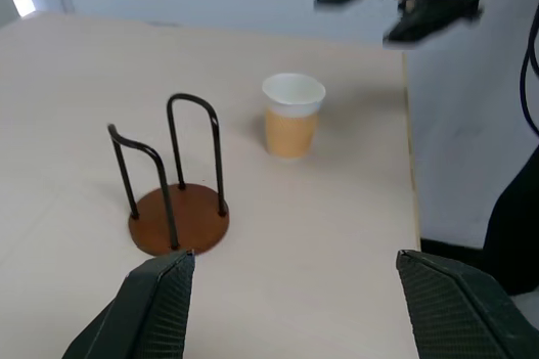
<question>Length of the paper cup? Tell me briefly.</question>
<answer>About 0.101 m, I think.</answer>
